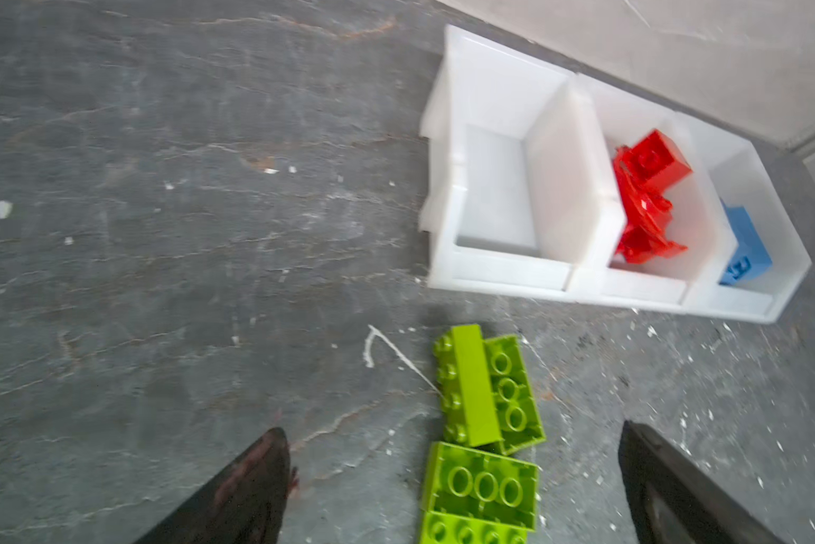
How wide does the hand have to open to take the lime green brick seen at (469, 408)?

roughly 3.2 centimeters

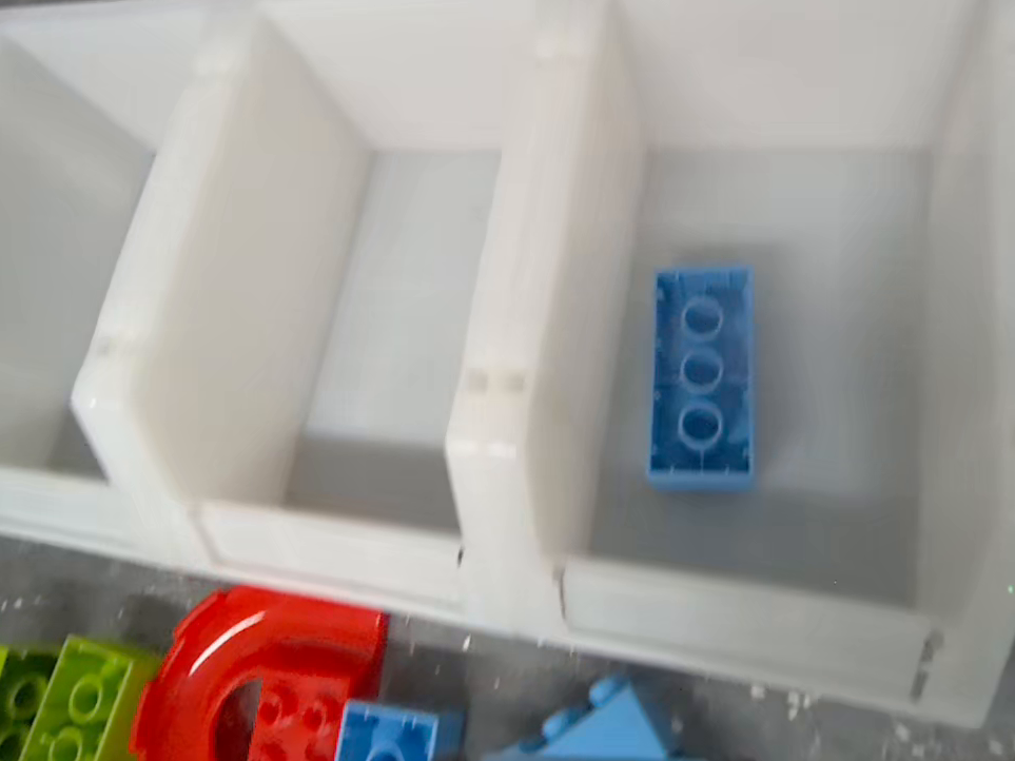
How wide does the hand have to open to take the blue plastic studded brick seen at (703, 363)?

roughly 2.9 centimeters

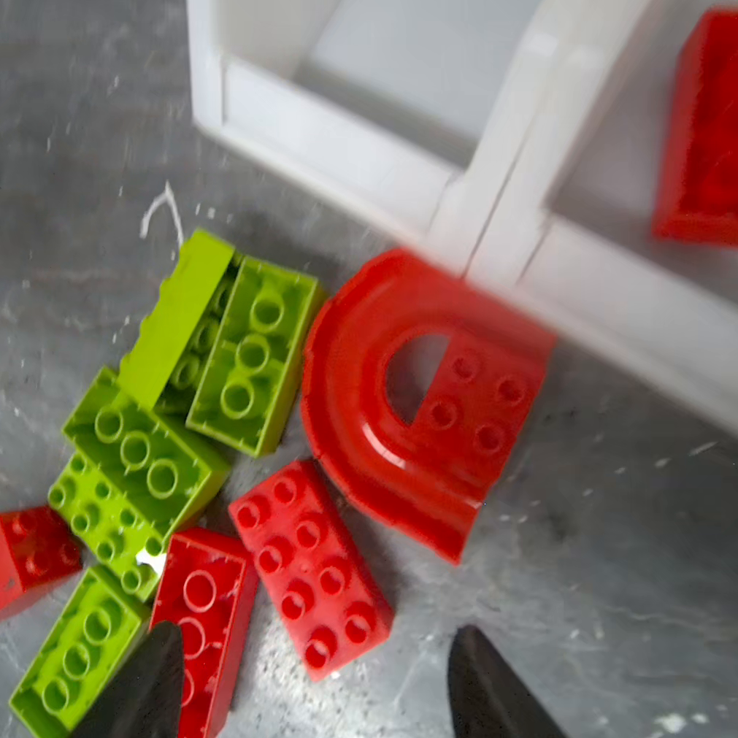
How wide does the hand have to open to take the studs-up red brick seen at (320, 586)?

roughly 3.4 centimeters

